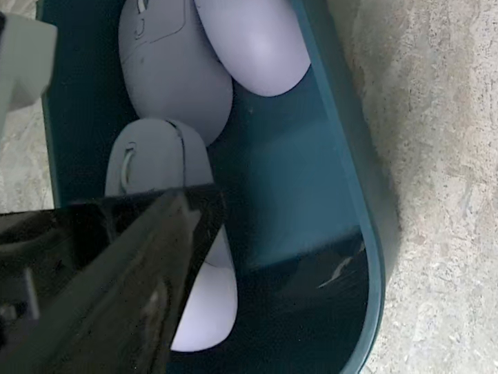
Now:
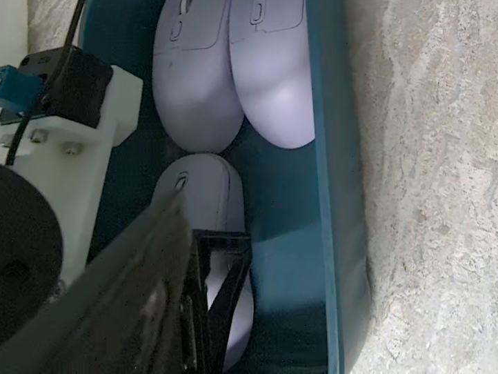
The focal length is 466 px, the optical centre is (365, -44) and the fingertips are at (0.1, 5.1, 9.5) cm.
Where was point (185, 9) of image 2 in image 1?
[143, 7]
